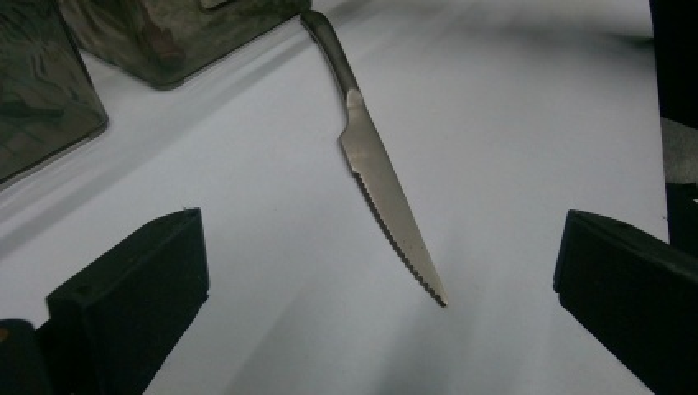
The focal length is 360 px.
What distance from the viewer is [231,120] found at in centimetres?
18.9

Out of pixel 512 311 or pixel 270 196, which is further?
pixel 270 196

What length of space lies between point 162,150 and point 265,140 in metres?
0.049

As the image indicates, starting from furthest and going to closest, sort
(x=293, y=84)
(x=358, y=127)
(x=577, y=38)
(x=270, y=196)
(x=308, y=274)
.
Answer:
(x=577, y=38) → (x=293, y=84) → (x=358, y=127) → (x=270, y=196) → (x=308, y=274)

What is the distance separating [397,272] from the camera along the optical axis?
0.145 m

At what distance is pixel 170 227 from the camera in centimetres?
7.4

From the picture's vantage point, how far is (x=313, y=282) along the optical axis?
5.42 inches

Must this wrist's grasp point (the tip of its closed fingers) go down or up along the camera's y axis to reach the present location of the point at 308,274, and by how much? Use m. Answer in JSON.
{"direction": "down", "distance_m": 0.022}

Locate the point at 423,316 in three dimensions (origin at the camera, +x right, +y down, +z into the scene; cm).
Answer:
(2.8, 4.5, 13.4)

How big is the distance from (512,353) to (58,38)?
212 mm

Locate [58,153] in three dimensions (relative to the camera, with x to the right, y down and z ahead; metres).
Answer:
(-0.132, -0.020, 0.160)

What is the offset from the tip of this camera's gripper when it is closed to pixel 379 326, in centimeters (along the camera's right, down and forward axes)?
(0.1, 3.9, 1.6)

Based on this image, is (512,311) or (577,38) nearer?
(512,311)

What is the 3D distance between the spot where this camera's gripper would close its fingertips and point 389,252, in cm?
4.0

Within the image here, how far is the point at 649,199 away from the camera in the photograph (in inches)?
7.49

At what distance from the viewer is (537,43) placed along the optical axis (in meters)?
0.293

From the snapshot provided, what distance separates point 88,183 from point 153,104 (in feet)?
0.191

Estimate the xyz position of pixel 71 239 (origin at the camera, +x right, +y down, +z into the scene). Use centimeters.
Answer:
(-10.7, 1.6, 13.6)

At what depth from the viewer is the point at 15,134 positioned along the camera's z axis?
14.1 centimetres

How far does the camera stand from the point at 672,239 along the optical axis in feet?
0.573

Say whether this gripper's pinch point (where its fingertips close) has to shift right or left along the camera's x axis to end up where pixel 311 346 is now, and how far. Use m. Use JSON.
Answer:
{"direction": "left", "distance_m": 0.022}

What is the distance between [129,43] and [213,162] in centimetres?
8.1

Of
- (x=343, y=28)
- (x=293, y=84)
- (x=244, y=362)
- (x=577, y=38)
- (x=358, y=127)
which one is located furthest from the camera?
(x=577, y=38)

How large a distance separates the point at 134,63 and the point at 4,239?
10.8cm

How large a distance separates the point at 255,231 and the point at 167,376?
59 mm

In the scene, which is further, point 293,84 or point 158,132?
point 293,84

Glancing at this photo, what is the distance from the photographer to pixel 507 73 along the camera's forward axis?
0.842 ft
